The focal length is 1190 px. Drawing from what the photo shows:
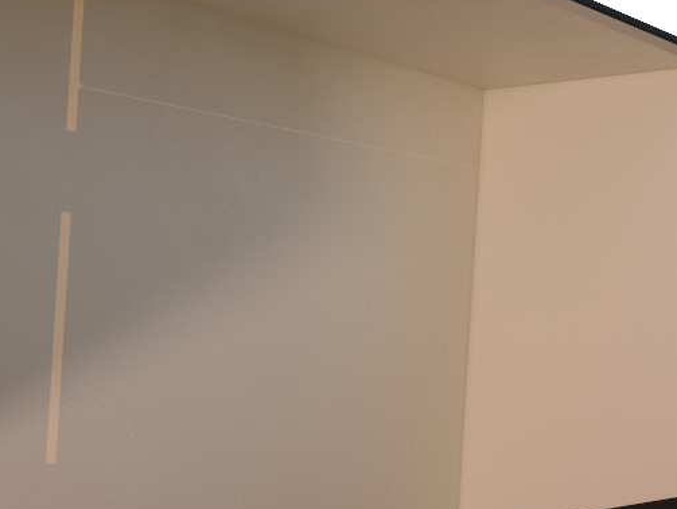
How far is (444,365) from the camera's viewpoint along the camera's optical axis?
3.75 metres

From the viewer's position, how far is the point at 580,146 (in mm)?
3639

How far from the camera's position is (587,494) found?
3524mm

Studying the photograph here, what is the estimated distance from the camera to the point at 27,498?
8.61 ft

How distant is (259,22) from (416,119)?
703mm

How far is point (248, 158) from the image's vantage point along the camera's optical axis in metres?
3.12

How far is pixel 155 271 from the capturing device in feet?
9.46

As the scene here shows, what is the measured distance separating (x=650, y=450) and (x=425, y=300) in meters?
0.79

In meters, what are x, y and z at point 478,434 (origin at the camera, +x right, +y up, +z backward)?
(0.45, -0.57, -3.80)

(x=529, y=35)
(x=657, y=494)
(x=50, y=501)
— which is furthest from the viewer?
(x=657, y=494)

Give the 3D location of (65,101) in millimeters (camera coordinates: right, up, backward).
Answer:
(-618, 344, -2696)

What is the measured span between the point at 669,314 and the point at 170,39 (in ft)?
5.19

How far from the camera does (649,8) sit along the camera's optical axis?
3.14 metres

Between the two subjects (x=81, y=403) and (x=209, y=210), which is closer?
(x=81, y=403)

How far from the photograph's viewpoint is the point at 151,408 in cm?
288

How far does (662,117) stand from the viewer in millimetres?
3467

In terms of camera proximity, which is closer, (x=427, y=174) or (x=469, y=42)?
(x=469, y=42)

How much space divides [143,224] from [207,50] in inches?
19.2

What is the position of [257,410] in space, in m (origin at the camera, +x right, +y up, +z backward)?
(-0.21, -0.41, -3.15)

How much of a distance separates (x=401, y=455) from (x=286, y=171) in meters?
0.97

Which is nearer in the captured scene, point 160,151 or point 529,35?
point 160,151

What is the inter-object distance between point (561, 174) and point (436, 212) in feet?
1.29

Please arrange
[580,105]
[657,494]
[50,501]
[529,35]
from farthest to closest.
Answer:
[580,105]
[657,494]
[529,35]
[50,501]
